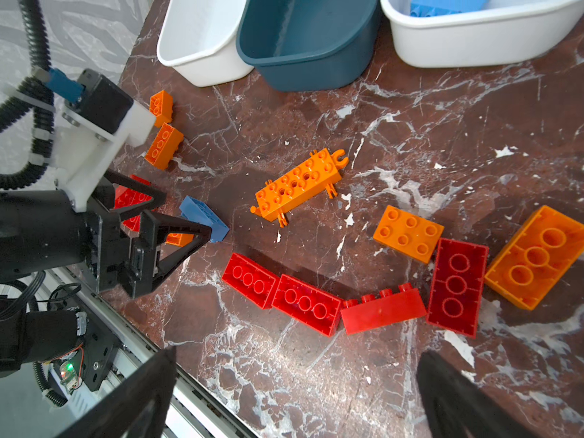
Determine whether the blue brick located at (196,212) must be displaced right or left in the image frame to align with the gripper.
right
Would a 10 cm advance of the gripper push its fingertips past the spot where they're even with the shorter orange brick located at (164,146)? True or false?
false
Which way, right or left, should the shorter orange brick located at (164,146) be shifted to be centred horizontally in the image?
right
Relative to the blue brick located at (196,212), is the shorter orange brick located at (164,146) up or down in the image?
up
